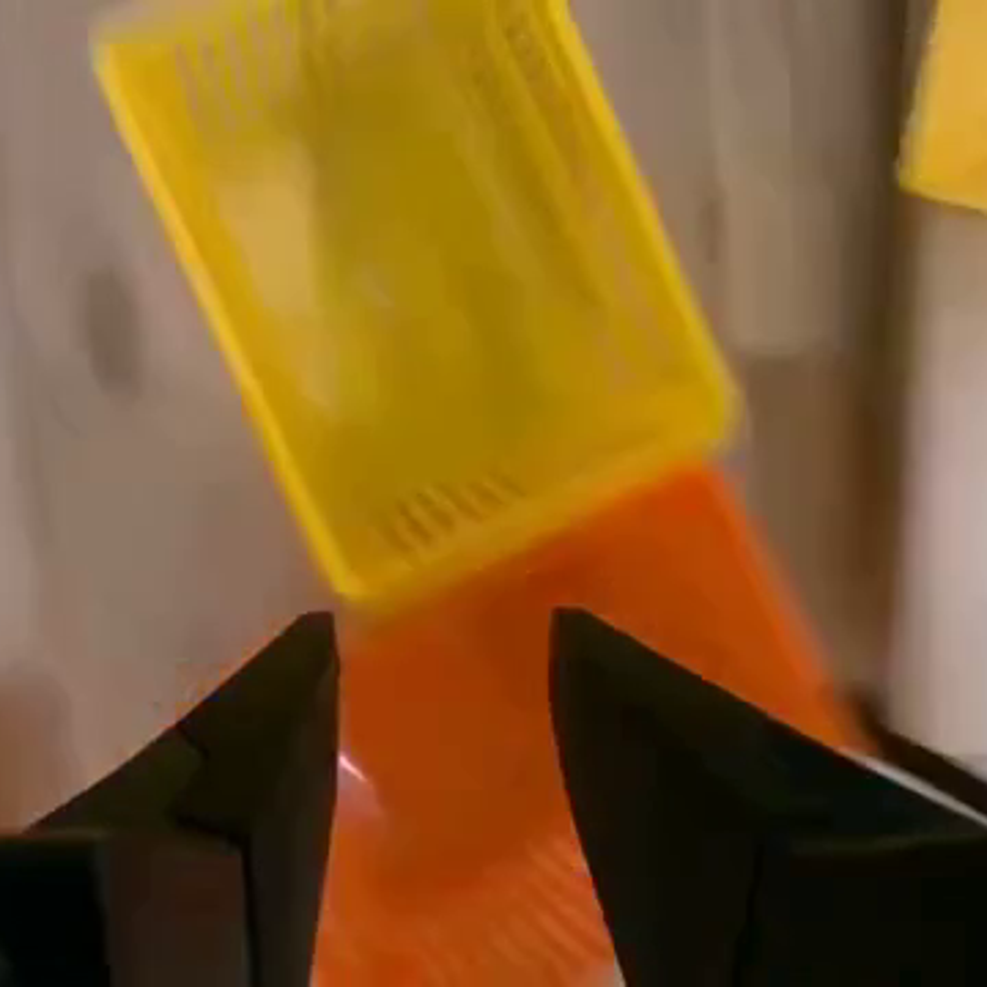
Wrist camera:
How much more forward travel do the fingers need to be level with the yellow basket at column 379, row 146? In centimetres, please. 19.6 centimeters
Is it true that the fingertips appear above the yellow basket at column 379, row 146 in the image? No
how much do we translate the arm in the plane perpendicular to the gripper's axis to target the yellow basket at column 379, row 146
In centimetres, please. Left: 0.6 centimeters, up: 6.1 centimeters
